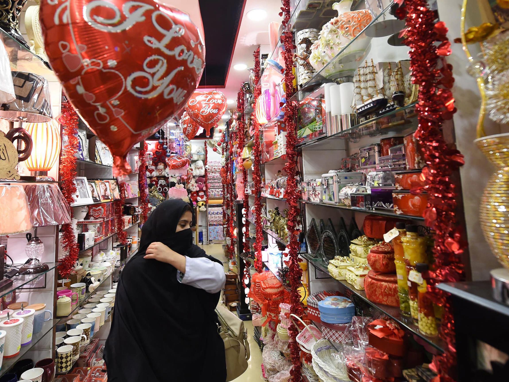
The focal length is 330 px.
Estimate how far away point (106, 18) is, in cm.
78.7
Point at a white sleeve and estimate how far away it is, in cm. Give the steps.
Location: (203, 274)
Edges: (177, 271), (225, 281)
Span in the image = √((225 − 177)² + (281 − 271)²) = 49 px
Real span ≈ 19.6 cm
Depth = focal length × real span / span in the image = 330 × 19.6 / 49 = 132.0 cm
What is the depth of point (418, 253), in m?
0.99
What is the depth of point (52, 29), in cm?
80.0
